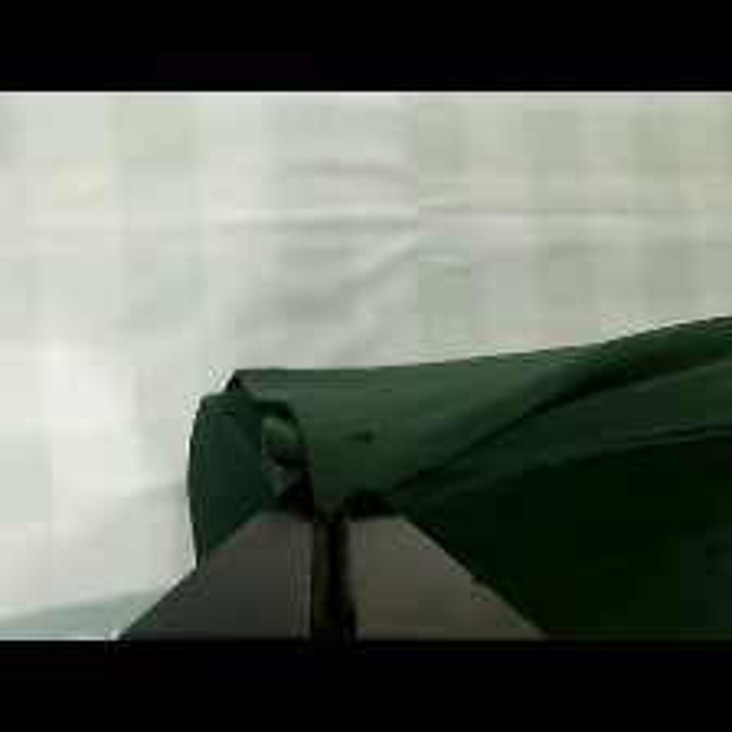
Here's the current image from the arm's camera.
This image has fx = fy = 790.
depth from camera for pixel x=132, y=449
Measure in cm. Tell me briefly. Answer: Close to 36.5 centimeters.
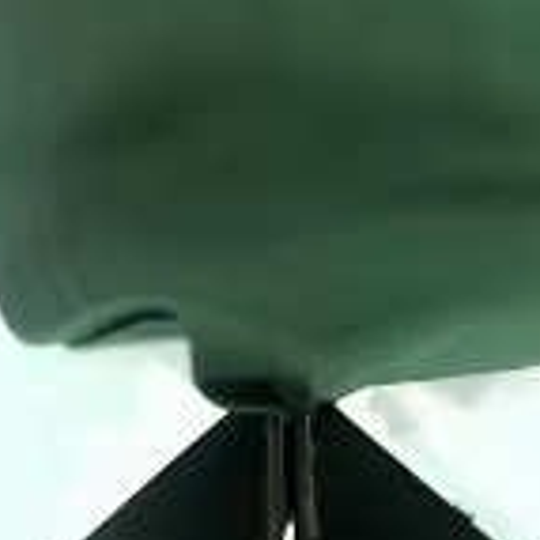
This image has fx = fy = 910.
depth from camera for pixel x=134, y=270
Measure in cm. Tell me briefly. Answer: Close to 25.3 centimeters.
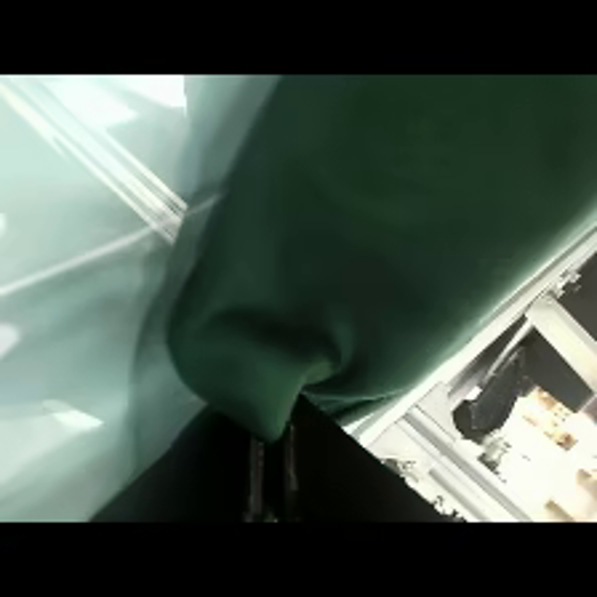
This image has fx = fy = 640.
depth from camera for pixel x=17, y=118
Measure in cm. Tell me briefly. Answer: Close to 7.2 centimeters.
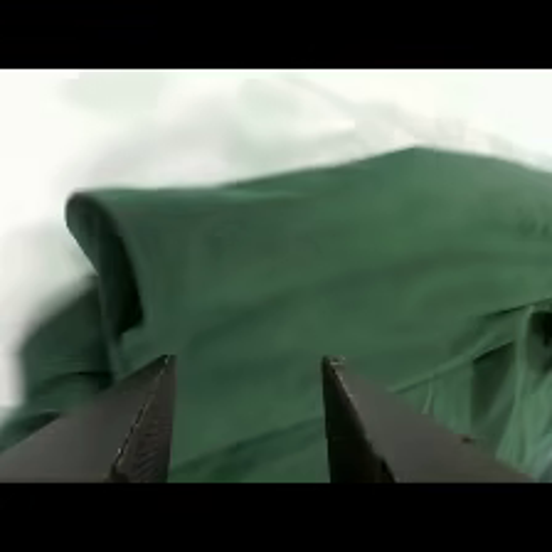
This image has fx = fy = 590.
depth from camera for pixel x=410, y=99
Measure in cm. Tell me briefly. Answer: Close to 35.4 centimeters.
